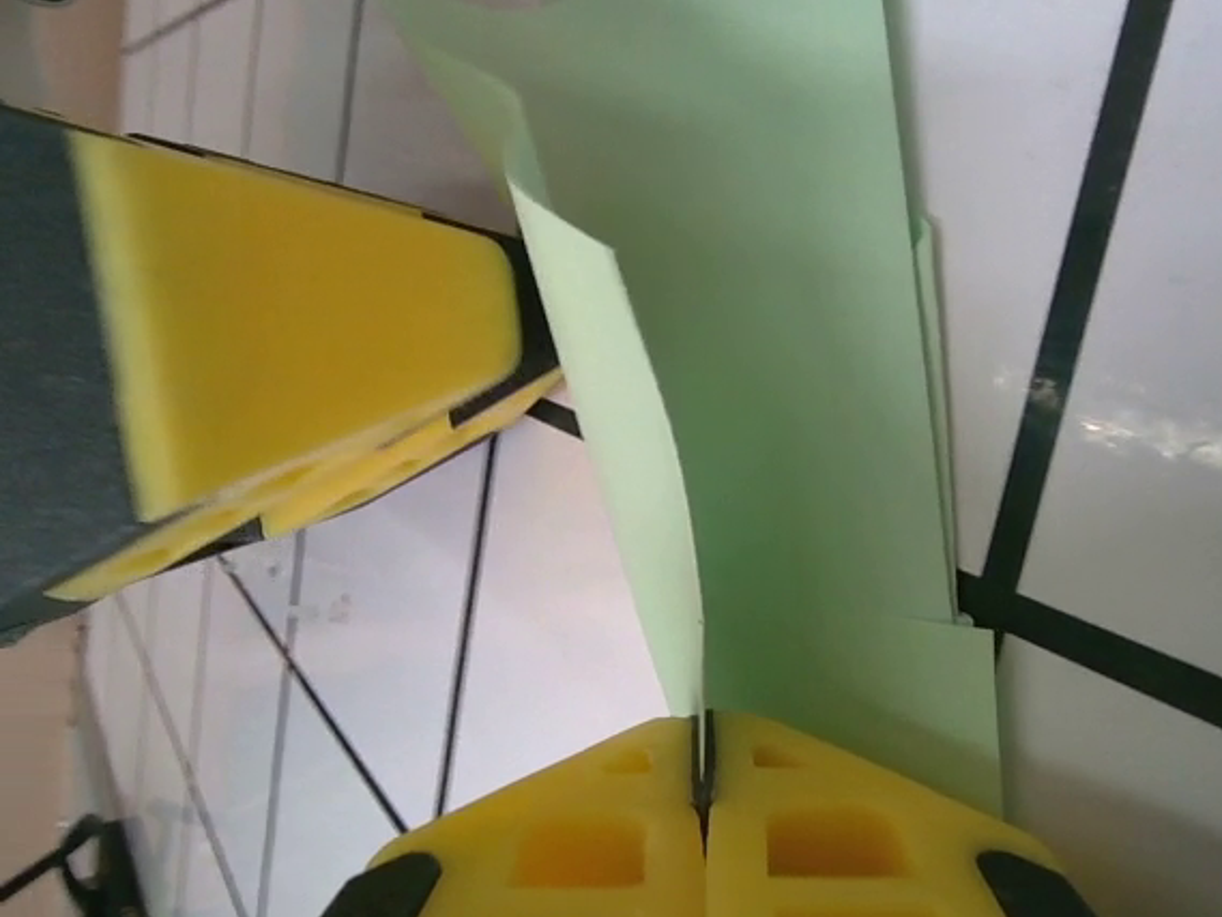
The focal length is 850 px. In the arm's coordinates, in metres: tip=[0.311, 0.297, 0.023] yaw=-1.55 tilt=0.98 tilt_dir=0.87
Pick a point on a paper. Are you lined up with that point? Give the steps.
Paper: pixel (684, 119)
Where the gripper would land if lowered straight down: (786, 744)
Gap right in the image ~ -0.010 m
Gap up in the image ~ 0.082 m
Image right, in the arm's axes = (cos(yaw), sin(yaw)) = (cos(-1.55), sin(-1.55)) = (0.021, -1.000)
Image up, in the arm's axes = (-sin(yaw), cos(yaw)) = (1.000, 0.021)
Move = gap right * image right + gap up * image up = -0.010 * (0.021, -1.000) + 0.082 * (1.000, 0.021) = (0.082, 0.012) m
New position = tip + move = (0.311, 0.297) + (0.082, 0.012) = (0.393, 0.309) m
Length of the move = sqrt(0.082**2 + 0.012**2) = 0.083 m
Lined up (within 0.02 m)? 0.083 >= 0.02, so no
